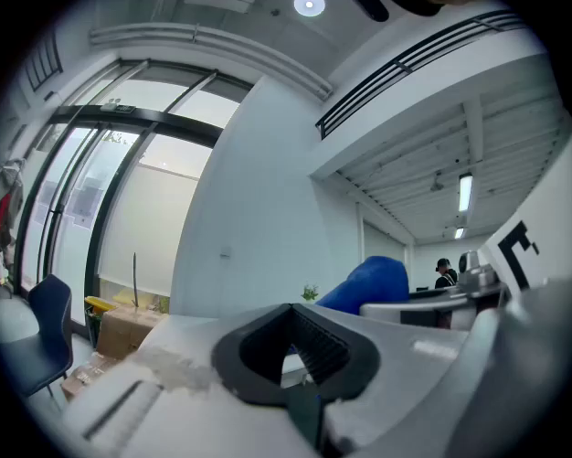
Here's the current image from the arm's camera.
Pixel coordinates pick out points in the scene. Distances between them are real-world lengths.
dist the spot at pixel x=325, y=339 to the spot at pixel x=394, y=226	3.82 m.
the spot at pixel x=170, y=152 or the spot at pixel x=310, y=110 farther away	The spot at pixel x=310, y=110.
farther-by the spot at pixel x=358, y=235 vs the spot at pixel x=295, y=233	0.63 m.
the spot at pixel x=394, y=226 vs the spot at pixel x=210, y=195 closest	The spot at pixel x=210, y=195.
